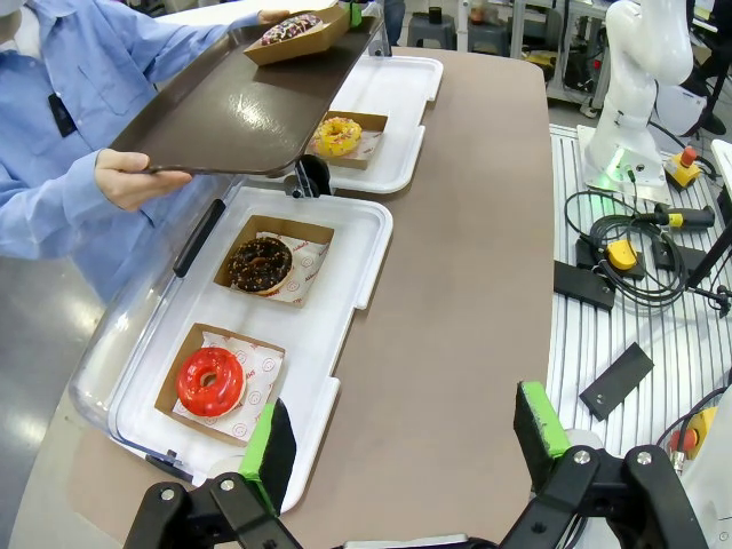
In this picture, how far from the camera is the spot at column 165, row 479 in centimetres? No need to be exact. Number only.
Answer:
44
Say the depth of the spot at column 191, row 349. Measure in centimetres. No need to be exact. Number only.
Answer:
51
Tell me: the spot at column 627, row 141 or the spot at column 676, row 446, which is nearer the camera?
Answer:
spot at column 676, row 446
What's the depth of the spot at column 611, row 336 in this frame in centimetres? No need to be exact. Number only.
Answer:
64
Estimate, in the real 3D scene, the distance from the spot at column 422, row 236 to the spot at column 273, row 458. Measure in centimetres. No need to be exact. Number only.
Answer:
52
